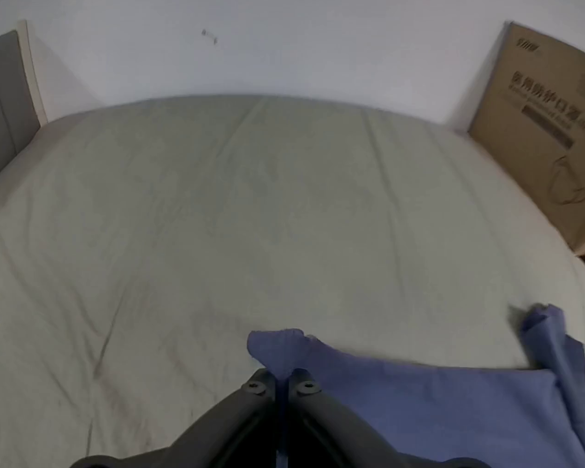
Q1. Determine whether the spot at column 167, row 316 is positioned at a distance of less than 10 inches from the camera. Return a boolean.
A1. true

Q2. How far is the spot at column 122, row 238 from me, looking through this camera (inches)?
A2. Looking through the camera, the spot at column 122, row 238 is about 10.3 inches away.

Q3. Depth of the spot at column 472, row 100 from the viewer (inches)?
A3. From where the picture was taken, the spot at column 472, row 100 is about 29.0 inches away.

